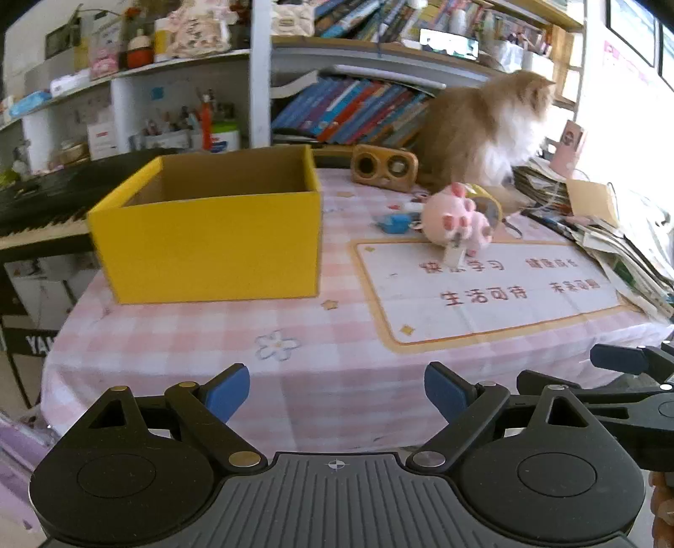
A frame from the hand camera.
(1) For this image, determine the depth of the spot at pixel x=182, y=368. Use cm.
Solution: 24.7 centimeters.
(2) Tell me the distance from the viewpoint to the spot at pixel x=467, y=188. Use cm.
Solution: 44.0 centimeters.
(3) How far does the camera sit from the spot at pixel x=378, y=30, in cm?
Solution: 58.4 centimeters.
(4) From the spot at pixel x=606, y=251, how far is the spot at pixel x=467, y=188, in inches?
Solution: 13.0 inches.
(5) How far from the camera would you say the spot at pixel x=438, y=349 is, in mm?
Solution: 287 millimeters.
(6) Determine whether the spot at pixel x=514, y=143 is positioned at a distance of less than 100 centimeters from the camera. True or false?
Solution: True.
